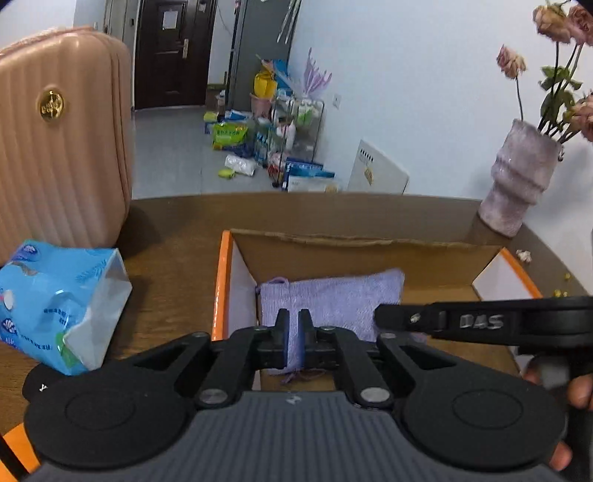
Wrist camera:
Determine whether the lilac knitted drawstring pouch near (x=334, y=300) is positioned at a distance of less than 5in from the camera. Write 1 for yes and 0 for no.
0
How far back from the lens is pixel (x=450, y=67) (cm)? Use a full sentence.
From the viewpoint of this photo, pixel (x=450, y=67) is 74cm away.
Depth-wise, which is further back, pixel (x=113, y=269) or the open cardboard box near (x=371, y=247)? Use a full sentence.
Of pixel (x=113, y=269) and the open cardboard box near (x=371, y=247), the more distant from the viewpoint is the open cardboard box near (x=371, y=247).
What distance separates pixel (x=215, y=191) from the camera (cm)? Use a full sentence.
Pixel (x=215, y=191) appears at a camera distance of 184cm.
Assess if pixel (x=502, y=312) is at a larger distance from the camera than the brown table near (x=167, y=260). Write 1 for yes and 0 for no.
0
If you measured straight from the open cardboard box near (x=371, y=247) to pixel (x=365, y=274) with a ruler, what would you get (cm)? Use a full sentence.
The segment joining the open cardboard box near (x=371, y=247) and pixel (x=365, y=274) has a length of 3cm.
